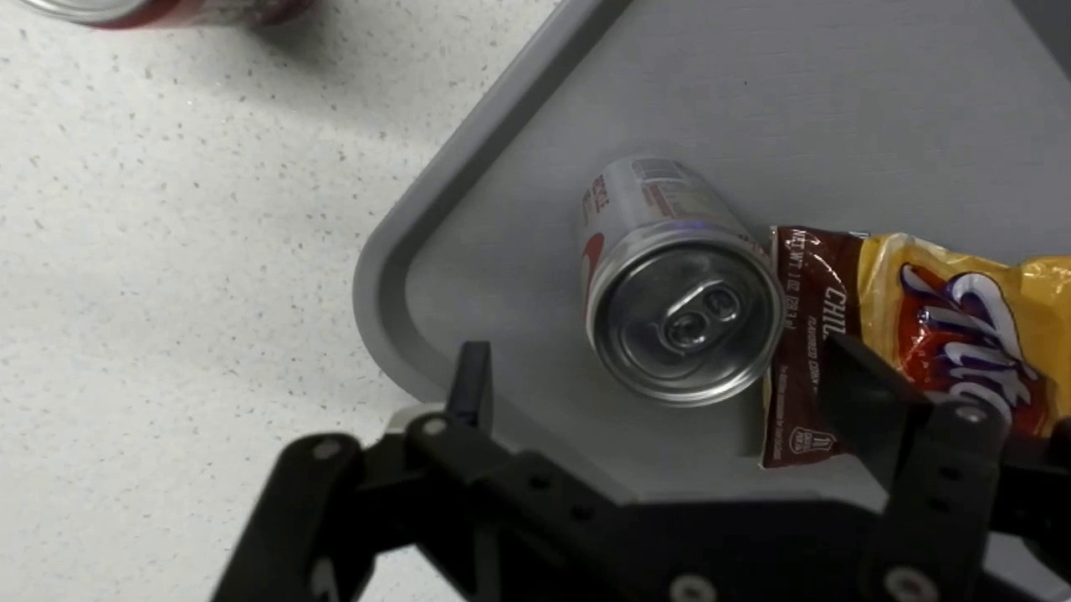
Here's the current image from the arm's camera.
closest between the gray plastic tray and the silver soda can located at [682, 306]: the silver soda can
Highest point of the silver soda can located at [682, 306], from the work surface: 109 millimeters
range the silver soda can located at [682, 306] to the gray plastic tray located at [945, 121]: 169 millimeters
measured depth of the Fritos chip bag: 227 millimeters
